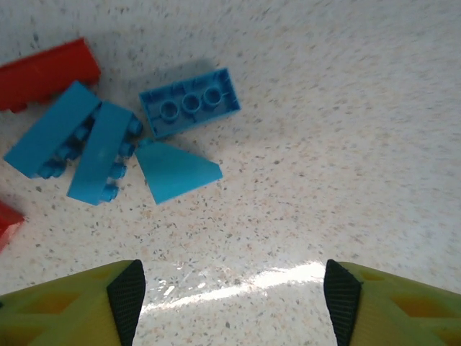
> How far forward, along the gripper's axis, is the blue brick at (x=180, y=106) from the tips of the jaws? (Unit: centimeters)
12.7 cm.
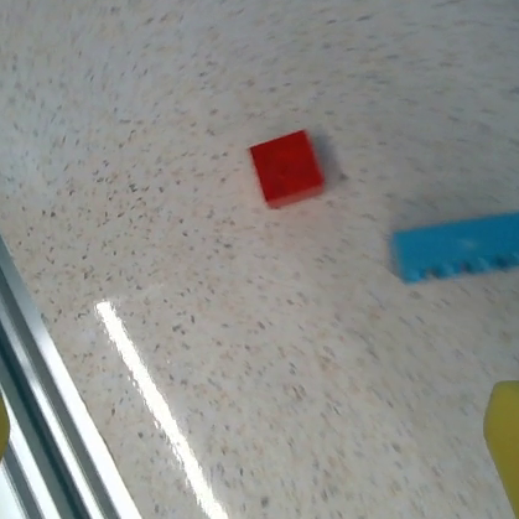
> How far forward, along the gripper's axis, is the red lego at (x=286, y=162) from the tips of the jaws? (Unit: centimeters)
17.3 cm.
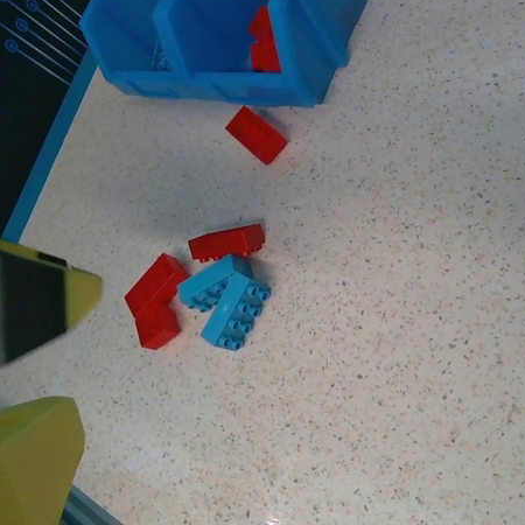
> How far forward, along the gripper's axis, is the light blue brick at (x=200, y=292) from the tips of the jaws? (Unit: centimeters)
27.7 cm.
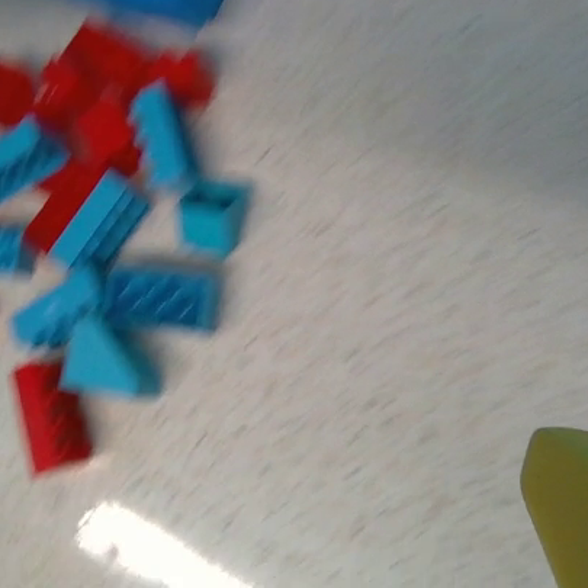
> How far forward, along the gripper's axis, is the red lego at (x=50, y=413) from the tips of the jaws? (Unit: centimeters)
17.8 cm.
